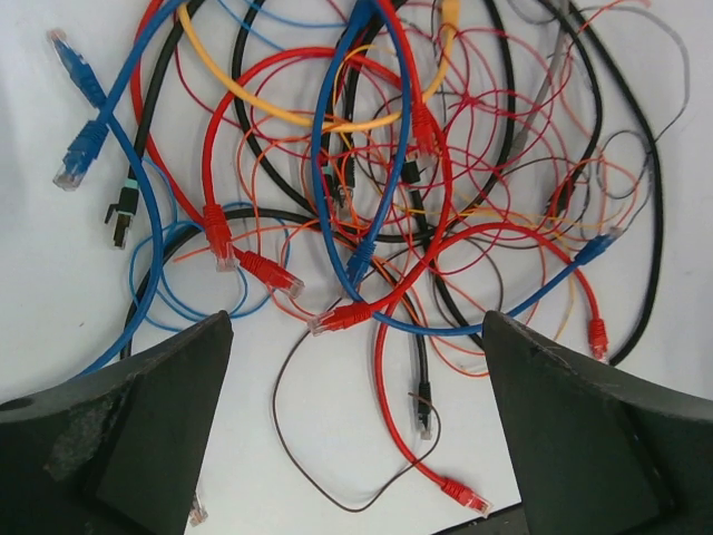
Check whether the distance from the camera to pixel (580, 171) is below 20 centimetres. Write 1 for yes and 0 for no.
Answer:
0
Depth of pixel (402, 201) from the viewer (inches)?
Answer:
12.9
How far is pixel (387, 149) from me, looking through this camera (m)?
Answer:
0.324
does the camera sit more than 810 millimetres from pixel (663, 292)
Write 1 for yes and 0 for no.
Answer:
0
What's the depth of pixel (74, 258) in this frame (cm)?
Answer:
27.1
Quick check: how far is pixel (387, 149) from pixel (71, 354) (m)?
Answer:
0.253
